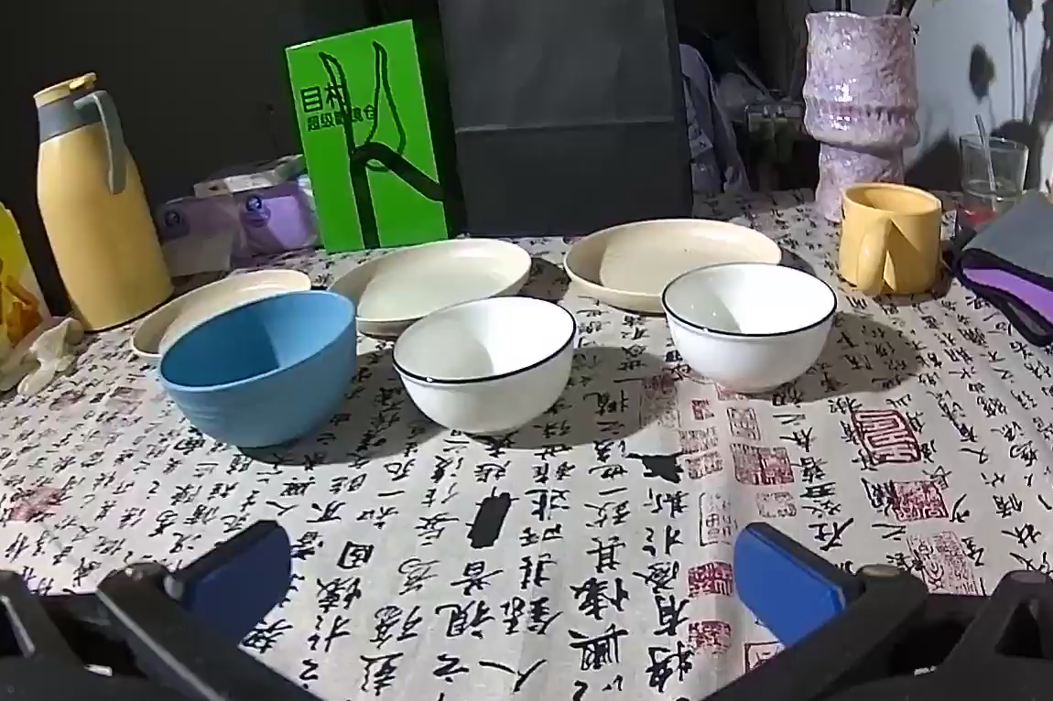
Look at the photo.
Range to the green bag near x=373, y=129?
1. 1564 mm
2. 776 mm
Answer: 2
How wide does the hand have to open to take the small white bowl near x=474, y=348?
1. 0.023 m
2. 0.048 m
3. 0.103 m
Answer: 3
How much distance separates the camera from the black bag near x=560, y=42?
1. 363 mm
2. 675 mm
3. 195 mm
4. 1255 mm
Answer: 2
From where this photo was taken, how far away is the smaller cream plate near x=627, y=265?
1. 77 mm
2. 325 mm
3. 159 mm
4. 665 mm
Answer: 4
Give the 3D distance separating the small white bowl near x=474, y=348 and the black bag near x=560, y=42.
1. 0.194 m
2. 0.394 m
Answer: 2
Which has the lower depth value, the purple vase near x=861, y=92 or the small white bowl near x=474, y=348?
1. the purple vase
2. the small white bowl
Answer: 2
